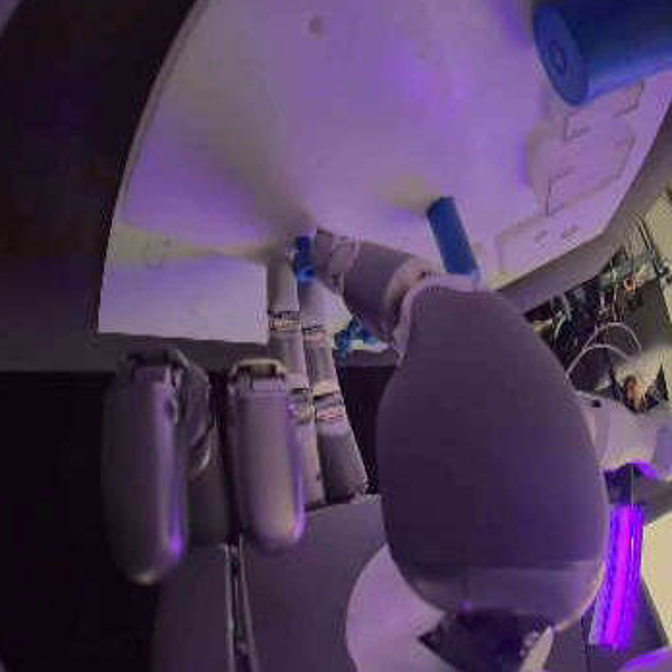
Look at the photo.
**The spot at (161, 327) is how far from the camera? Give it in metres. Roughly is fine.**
0.17 metres

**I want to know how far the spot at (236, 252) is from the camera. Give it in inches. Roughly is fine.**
5 inches

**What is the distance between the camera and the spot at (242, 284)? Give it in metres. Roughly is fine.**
0.16 metres

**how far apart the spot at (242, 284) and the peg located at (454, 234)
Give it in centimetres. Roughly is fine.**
13 centimetres

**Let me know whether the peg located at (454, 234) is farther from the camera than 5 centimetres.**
Yes

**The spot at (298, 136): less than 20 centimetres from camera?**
Yes

